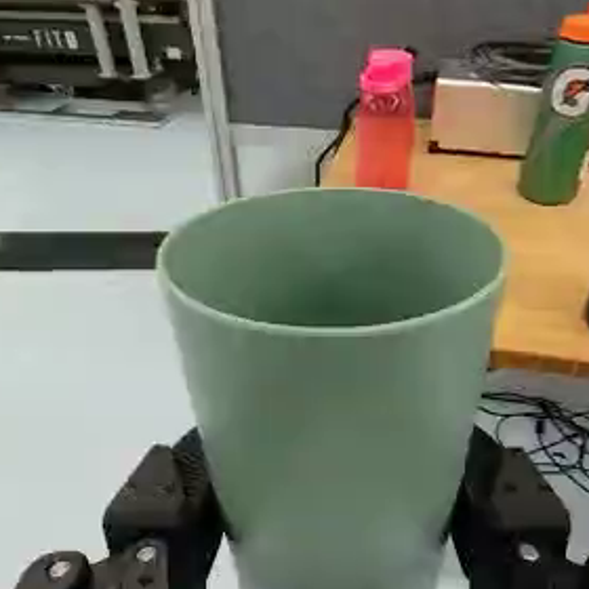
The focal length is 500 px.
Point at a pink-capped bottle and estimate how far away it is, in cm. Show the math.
Pixel: (386, 123)
Endpoints: (356, 118), (415, 118)
Apparent size = 415 - 356 = 59 px
Real size ≈ 6.8 cm
Distance = focal length * real size / apparent size = 500 * 6.8 / 59 = 57.6 cm
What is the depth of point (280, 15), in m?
0.886
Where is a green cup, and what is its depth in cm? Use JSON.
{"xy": [333, 312], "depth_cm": 15.6}
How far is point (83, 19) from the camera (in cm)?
264.4
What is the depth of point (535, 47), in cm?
80.8
